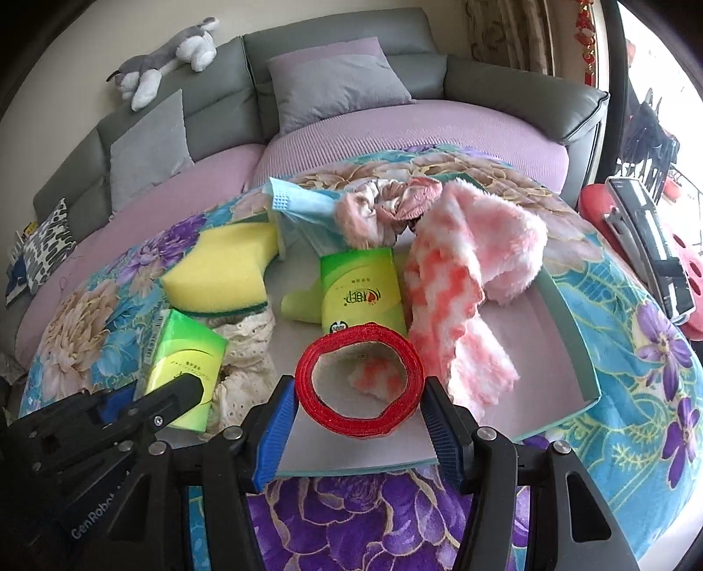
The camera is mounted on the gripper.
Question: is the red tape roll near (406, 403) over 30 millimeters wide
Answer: Yes.

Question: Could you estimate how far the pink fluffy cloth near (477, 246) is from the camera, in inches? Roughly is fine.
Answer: 5 inches.

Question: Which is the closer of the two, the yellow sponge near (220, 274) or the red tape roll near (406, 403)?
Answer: The red tape roll is in front.

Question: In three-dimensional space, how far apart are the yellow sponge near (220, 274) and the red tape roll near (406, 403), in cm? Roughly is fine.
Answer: I get 13 centimeters.

